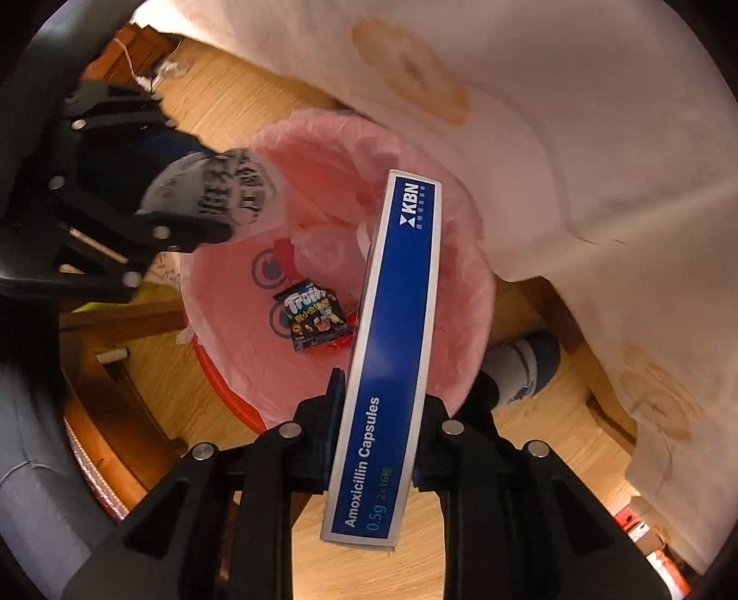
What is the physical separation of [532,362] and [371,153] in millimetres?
398

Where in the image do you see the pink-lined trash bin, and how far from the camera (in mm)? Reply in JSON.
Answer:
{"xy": [466, 323], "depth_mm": 194}

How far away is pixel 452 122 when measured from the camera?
0.108 metres

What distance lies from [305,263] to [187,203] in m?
0.256

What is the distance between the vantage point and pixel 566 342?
16.39 inches

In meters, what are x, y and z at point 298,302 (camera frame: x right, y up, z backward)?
(-0.085, 0.006, -0.358)

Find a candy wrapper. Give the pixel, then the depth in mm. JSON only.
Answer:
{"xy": [314, 319], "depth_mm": 363}

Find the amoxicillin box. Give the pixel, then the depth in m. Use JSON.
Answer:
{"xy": [392, 351], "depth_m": 0.078}

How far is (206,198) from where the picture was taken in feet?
0.396

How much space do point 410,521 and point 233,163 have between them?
0.729 m

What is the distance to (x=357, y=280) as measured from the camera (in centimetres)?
37.2

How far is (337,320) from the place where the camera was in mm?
362

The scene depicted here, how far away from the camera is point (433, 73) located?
0.264 feet

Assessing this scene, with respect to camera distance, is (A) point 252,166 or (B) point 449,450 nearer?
(B) point 449,450

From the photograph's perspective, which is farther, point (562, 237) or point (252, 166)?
point (252, 166)

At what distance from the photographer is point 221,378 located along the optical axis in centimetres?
27.0

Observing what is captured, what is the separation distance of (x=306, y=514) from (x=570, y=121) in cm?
81.2

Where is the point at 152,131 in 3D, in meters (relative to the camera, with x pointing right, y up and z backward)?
(-0.121, 0.101, -0.104)

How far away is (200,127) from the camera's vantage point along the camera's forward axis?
1.879 ft

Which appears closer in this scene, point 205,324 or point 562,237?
point 562,237
